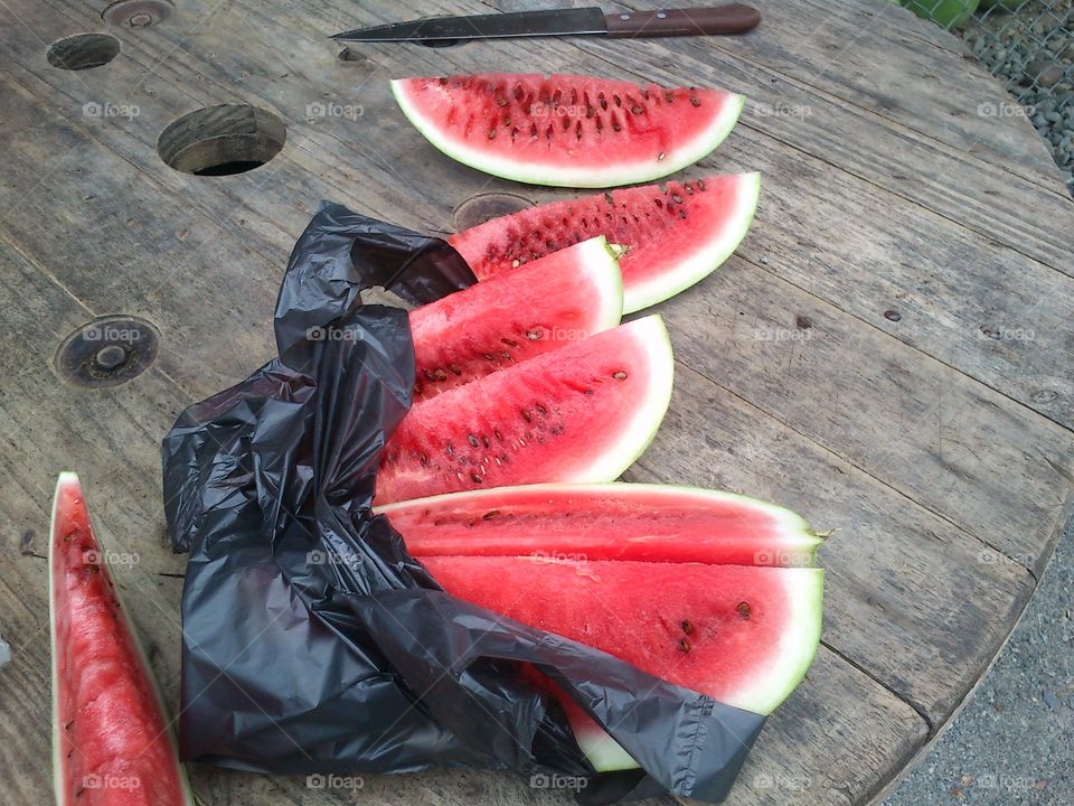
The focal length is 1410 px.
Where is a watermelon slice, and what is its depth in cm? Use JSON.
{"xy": [605, 524], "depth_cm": 86.0}
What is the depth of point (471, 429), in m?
0.93
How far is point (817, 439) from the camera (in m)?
0.95
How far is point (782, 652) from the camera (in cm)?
79.9
